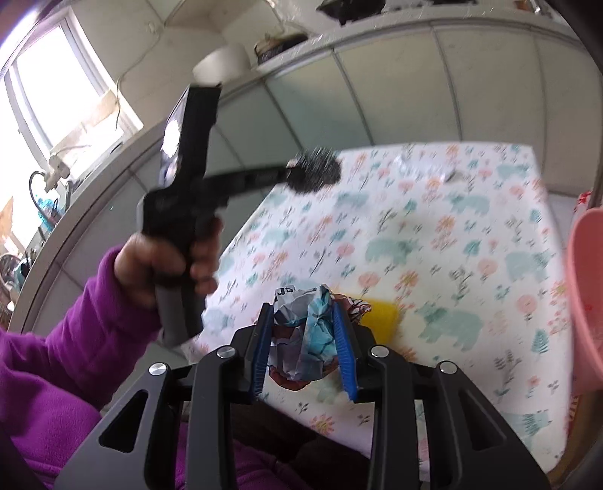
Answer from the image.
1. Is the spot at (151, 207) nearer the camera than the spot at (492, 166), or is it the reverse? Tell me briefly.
The spot at (151, 207), it seems.
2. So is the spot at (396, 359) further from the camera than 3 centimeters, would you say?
yep
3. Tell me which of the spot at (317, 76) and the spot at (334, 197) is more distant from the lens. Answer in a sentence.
The spot at (317, 76) is further away.
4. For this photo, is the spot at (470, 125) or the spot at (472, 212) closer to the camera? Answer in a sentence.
The spot at (472, 212) is nearer.
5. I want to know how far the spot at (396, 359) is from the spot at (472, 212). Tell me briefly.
Approximately 25.0 centimeters.
